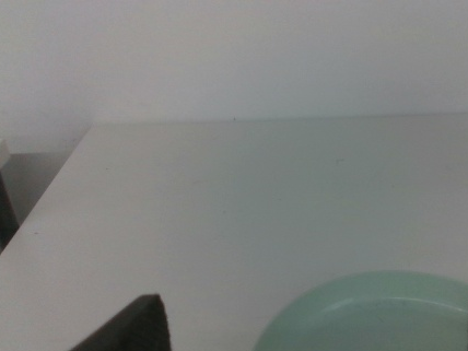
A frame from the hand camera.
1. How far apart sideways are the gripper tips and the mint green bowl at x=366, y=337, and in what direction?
3.4 cm to the right.
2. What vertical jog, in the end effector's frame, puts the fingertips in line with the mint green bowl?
12.1 cm down.
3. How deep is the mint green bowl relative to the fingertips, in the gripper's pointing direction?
15.8 cm.
